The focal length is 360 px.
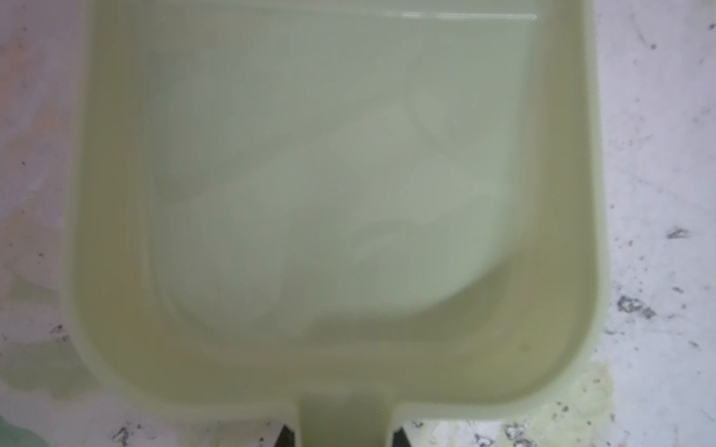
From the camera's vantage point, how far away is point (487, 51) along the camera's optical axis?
115 mm

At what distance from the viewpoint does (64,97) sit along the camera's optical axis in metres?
0.107

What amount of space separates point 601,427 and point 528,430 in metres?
0.024

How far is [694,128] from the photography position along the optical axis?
4.78 inches

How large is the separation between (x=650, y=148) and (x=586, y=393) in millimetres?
77

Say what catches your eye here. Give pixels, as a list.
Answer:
- pale green dustpan (342,177)

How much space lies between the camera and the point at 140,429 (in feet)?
0.353

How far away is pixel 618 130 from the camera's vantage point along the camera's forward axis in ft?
0.392

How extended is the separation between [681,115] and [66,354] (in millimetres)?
208

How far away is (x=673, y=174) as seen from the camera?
121 mm

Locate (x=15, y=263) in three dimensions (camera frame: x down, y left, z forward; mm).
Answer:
(12, 106, 105)

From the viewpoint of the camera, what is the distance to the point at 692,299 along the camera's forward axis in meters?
0.121

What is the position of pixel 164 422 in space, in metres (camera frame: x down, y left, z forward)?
(0.059, 0.061, 0.108)

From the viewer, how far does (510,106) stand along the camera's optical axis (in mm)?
115
